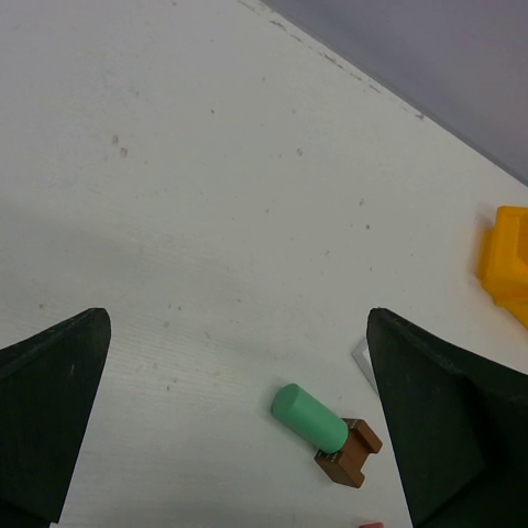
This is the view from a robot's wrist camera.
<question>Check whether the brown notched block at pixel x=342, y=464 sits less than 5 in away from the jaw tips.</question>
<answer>nope</answer>
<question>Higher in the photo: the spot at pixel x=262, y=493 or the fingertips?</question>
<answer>the fingertips</answer>
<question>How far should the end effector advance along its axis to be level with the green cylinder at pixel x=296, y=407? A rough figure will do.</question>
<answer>2 in</answer>
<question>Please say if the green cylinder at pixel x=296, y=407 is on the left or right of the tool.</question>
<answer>right</answer>
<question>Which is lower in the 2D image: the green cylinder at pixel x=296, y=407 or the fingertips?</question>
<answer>the green cylinder at pixel x=296, y=407</answer>
